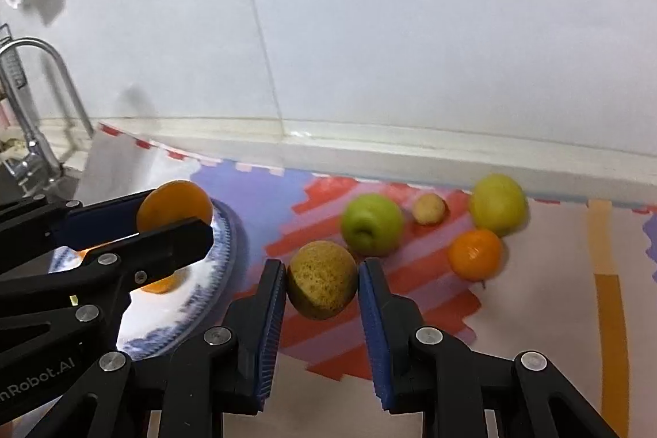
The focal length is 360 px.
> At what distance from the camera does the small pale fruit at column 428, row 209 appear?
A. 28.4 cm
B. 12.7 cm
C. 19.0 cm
A
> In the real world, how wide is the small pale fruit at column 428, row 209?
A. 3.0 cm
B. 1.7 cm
A
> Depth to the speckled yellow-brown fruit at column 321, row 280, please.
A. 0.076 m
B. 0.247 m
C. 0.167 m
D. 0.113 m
D
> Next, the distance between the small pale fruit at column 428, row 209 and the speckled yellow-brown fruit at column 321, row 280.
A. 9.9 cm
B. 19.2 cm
B
